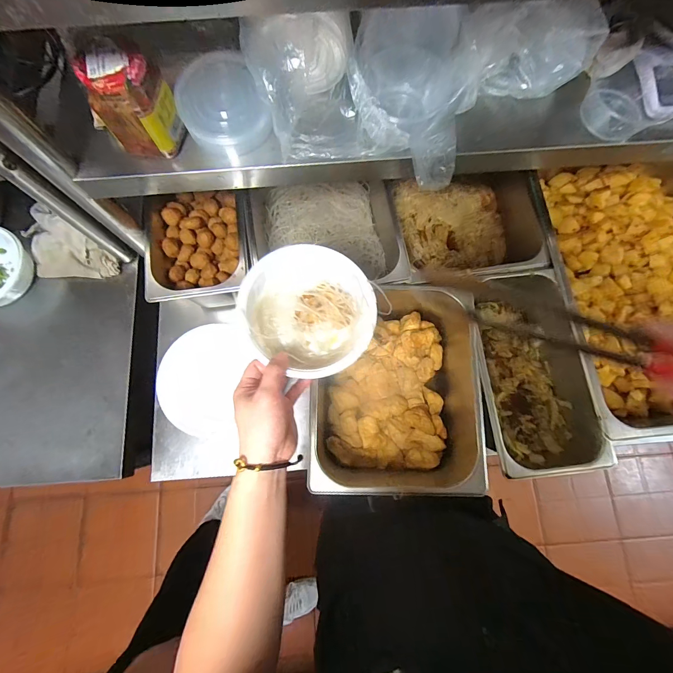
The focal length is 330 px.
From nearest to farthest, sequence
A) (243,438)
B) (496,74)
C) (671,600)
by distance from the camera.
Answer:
(243,438), (496,74), (671,600)

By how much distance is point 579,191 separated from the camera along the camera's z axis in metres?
0.630

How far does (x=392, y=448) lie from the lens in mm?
581

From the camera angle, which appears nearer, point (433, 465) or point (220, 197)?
point (433, 465)

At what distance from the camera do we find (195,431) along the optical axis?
0.505 metres

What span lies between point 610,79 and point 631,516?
1.516 metres

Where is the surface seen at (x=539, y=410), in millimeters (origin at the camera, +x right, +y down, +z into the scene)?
(356, 129, 578)

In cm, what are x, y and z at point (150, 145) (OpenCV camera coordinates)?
(-23.1, -23.8, 41.1)

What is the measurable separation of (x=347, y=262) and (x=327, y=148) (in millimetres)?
151

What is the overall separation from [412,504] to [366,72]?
65.4cm

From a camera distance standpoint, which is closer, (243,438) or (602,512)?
(243,438)

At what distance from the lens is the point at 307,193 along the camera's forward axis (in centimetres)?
67.8

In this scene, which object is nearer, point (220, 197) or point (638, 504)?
point (220, 197)

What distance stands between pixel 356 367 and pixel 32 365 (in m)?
0.676

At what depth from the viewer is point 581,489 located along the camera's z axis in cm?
124.6

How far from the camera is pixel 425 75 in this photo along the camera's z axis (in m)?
0.427

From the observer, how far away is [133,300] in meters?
0.671

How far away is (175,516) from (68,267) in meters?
0.823

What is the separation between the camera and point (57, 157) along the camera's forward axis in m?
0.407

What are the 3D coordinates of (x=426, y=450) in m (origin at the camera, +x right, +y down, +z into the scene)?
(0.154, 0.196, 0.566)

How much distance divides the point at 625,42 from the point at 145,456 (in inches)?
38.90

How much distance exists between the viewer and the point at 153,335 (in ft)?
2.197

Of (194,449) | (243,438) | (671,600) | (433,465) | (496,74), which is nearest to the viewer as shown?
(243,438)
